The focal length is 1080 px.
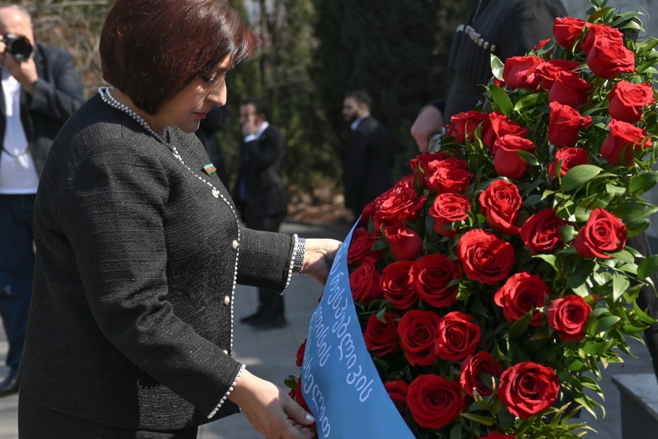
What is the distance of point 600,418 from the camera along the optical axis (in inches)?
209

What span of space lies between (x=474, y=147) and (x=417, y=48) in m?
12.9

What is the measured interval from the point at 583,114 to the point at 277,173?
6916 millimetres

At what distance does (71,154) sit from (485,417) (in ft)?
3.14

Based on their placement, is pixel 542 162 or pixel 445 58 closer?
pixel 542 162

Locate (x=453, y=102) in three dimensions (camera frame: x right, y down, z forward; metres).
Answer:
(0.44, -0.41, 3.77)

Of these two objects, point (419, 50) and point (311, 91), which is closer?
point (419, 50)

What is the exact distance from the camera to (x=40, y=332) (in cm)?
228

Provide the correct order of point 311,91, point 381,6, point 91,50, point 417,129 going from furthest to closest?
point 311,91
point 381,6
point 91,50
point 417,129

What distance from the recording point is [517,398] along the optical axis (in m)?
1.89

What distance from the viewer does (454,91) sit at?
12.6 feet

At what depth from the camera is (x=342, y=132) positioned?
16629 mm

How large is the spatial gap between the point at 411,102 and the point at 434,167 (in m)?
12.9

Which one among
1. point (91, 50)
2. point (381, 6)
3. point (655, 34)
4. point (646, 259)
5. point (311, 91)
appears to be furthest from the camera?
point (311, 91)

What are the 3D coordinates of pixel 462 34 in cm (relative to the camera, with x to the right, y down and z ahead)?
(49, -67, 390)

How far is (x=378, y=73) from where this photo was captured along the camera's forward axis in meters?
14.9

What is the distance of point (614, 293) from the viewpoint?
1.90 metres

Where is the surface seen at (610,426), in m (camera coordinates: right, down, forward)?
(1.42, 1.05, 5.43)

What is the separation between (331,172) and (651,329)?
54.6ft

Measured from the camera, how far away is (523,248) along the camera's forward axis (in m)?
2.02

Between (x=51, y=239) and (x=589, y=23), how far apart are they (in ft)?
4.02

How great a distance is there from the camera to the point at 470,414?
1942 millimetres

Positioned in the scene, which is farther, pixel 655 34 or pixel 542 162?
pixel 655 34
